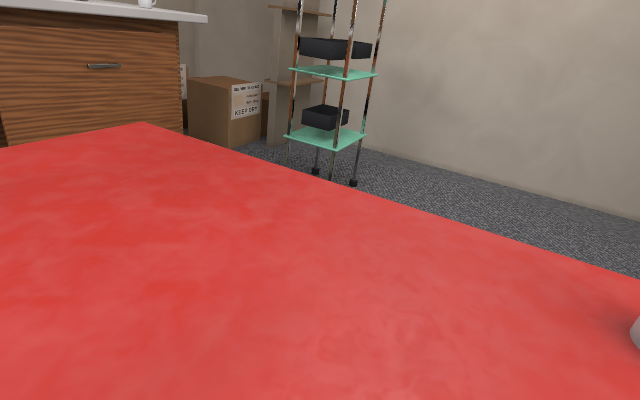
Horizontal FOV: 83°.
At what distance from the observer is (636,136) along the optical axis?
100.50 inches

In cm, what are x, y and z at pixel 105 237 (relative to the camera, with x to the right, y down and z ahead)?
(-28.2, 4.9, 47.2)

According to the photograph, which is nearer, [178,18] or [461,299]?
[461,299]

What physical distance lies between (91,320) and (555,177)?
10.820 feet

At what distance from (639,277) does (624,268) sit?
8.2 centimetres

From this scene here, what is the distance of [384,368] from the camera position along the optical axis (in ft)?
1.122

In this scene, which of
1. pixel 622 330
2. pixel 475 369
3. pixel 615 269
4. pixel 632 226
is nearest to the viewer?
pixel 475 369

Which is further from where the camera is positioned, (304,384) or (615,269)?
(615,269)

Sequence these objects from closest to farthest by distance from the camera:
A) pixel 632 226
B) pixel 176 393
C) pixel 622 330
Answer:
pixel 176 393
pixel 622 330
pixel 632 226

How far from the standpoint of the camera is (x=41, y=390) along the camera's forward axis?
284 millimetres

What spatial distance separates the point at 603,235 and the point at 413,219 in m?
2.516

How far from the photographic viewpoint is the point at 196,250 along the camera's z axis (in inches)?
18.54

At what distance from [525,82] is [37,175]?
308.5 cm

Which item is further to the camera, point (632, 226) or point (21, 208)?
point (632, 226)

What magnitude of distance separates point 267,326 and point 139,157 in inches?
20.29

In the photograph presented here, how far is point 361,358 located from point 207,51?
169.46 inches

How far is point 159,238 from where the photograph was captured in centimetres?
48.5

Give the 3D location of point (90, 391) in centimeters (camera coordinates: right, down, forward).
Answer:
(-18.4, 15.3, 28.8)

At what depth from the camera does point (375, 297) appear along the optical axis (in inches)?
16.98

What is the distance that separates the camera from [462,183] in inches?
117.48

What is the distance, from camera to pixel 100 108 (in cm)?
192.0

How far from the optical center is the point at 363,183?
2.724 meters

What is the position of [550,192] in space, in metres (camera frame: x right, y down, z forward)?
(1.876, -0.061, 2.925)
